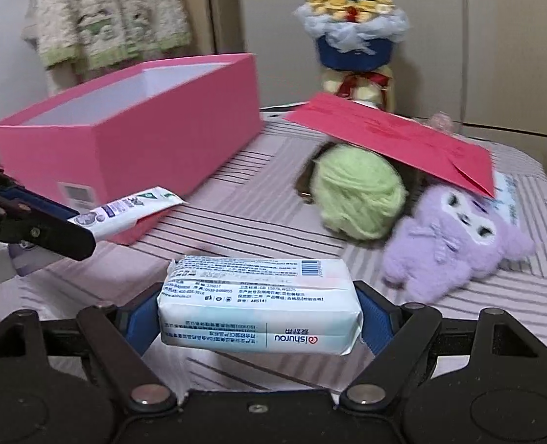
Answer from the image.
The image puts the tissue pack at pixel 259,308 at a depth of 12 centimeters.
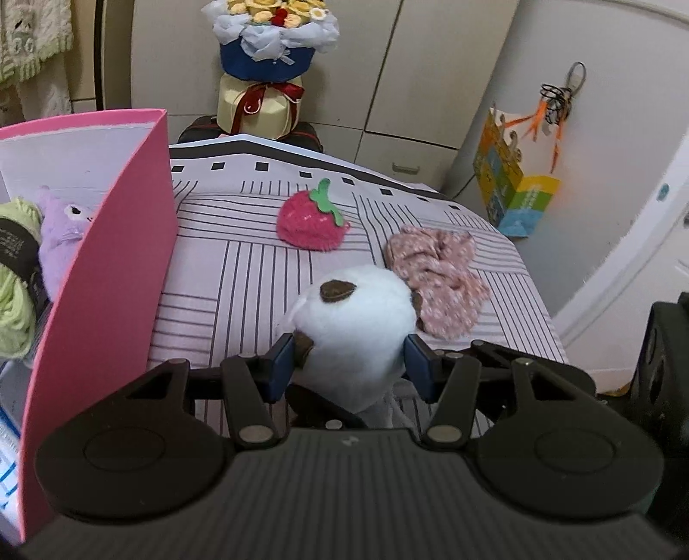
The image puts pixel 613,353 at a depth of 72 centimeters.
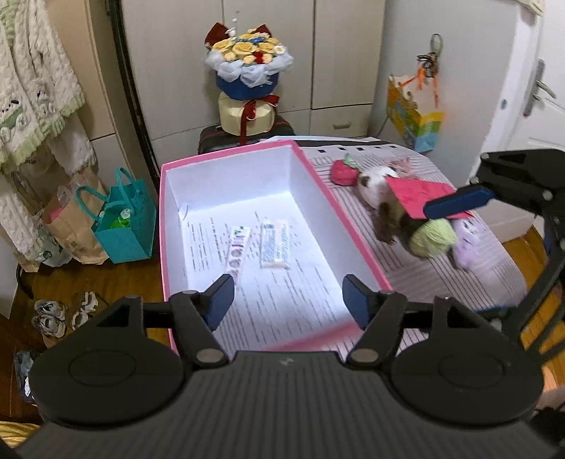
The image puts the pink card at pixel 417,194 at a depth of 37 centimeters.
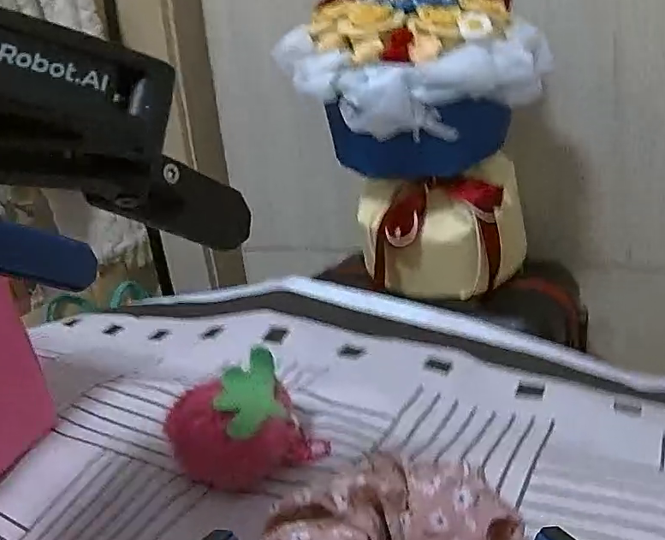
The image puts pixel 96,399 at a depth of 34 centimeters.
